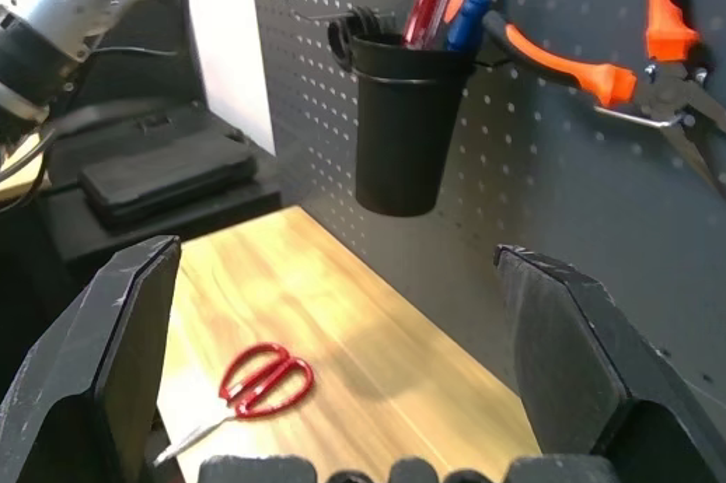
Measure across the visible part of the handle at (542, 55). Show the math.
Physical size ≈ 8.5 cm
Edge pixels: (488, 31), (632, 95)
Apparent size = √((632 − 488)² + (95 − 31)²) = 158 px
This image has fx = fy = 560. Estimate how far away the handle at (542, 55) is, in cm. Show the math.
Distance from the camera = focal length × physical size / apparent size = 560 × 8.5 / 158 = 30.1 cm
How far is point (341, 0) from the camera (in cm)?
55.9
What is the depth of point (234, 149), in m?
1.220
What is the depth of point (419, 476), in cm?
6.1
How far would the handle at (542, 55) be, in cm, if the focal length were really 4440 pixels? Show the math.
Distance from the camera = focal length × physical size / apparent size = 4440 × 8.5 / 158 = 238.9 cm
